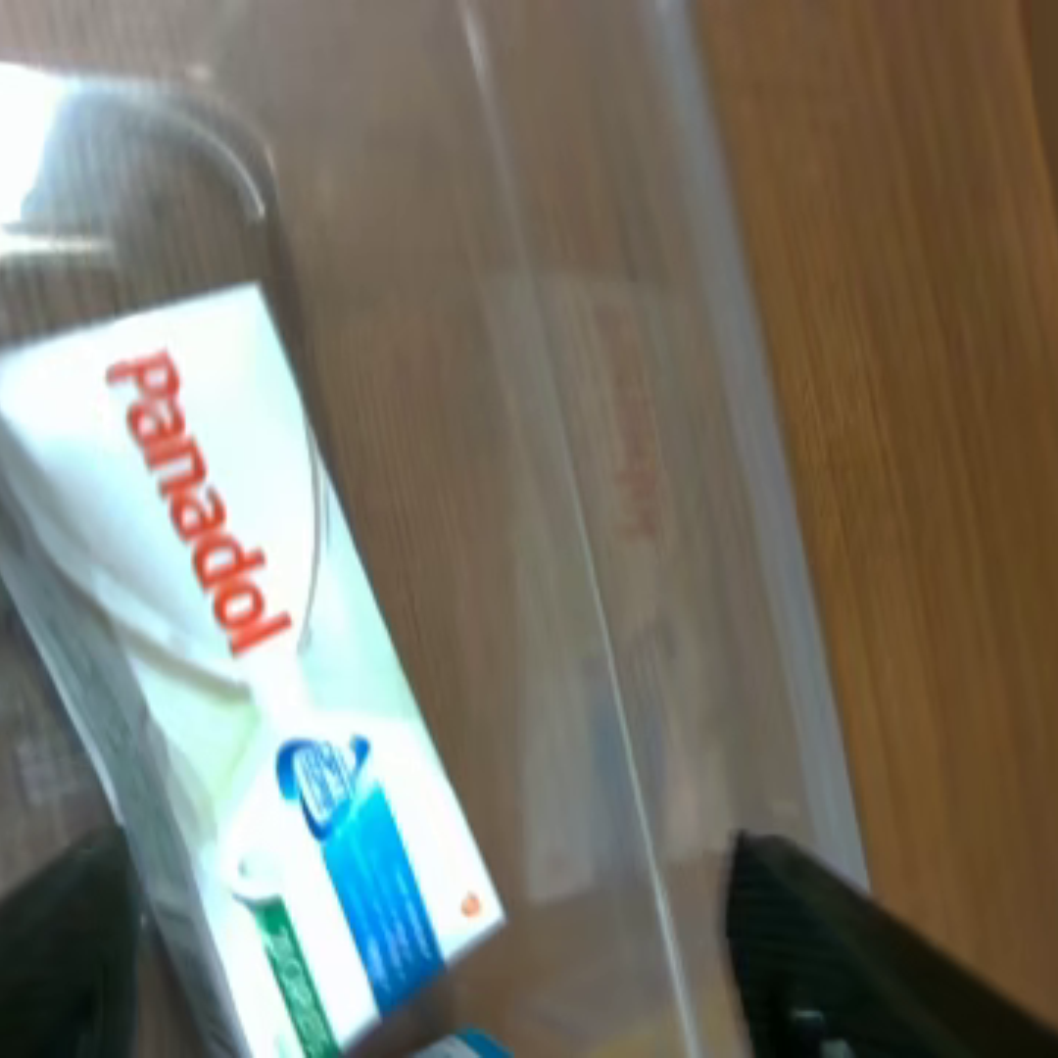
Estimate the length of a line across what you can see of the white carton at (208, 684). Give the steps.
Physical size ≈ 5.3 cm
Edges: (81, 734), (380, 618)
Size in pixels = √((380 - 81)² + (734 - 618)²) = 321 px
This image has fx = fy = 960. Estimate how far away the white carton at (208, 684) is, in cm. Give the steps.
Depth = focal length · physical size / size in pixels = 960 · 5.3 / 321 = 15.9 cm
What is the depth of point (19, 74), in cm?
17.1
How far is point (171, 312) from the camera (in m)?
0.15
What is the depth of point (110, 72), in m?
0.18
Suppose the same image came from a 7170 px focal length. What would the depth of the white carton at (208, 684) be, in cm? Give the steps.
Depth = focal length · physical size / size in pixels = 7170 · 5.3 / 321 = 118.4 cm
